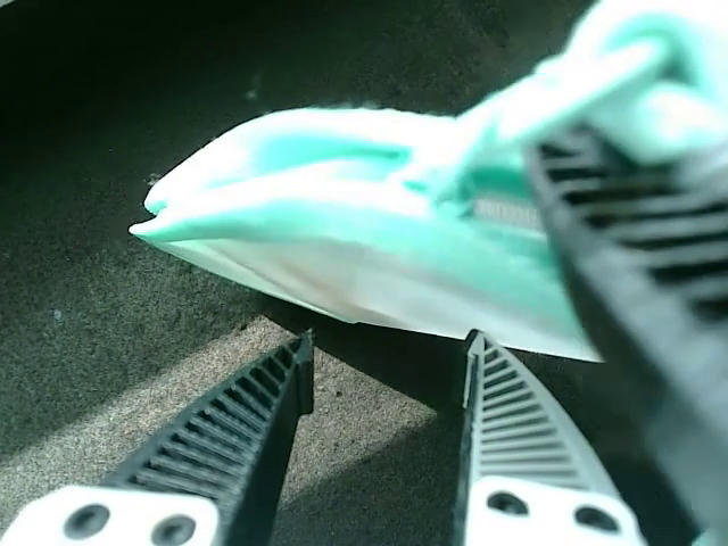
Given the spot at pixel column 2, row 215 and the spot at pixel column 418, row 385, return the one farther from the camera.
The spot at pixel column 2, row 215
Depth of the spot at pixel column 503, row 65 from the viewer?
About 0.325 m
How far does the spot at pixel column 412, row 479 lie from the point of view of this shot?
About 0.273 m
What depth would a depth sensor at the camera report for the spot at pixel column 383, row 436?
About 0.278 m
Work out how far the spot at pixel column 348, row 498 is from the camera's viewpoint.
About 0.273 m
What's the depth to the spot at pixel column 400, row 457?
About 0.276 m
